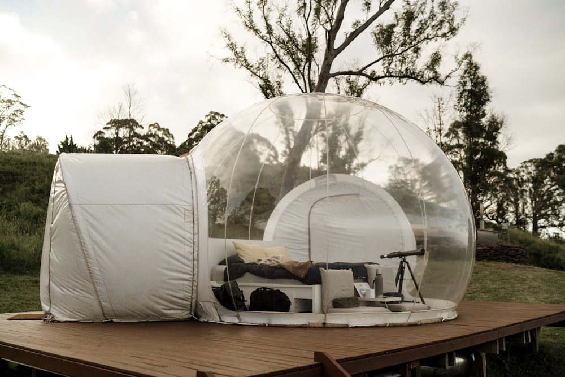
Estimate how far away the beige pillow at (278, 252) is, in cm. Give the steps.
Opposite edges: (262, 248), (291, 259)
Physical size: about 35.5 cm
Size in the image = sqrt((291 - 262)^2 + (259 - 248)^2) = 31 px
Focal length: about 550 px
Distance from the camera = focal length * physical size / size in the image = 550 * 35.5 / 31 = 629.8 cm
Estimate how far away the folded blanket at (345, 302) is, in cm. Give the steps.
Opposite edges: (331, 304), (359, 301)
Physical size: about 30.0 cm
Size in the image = sqrt((359 - 331)^2 + (304 - 301)^2) = 28 px
Distance from the camera = focal length * physical size / size in the image = 550 * 30.0 / 28 = 589.3 cm
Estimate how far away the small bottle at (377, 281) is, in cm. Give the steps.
Opposite edges: (377, 268), (378, 297)
Physical size: about 32.8 cm
Size in the image = sqrt((378 - 377)^2 + (297 - 268)^2) = 29 px
Distance from the camera = focal length * physical size / size in the image = 550 * 32.8 / 29 = 622.1 cm
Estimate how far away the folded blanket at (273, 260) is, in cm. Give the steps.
Opposite edges: (255, 262), (290, 260)
Physical size: about 38.5 cm
Size in the image = sqrt((290 - 255)^2 + (262 - 260)^2) = 35 px
Distance from the camera = focal length * physical size / size in the image = 550 * 38.5 / 35 = 605.0 cm
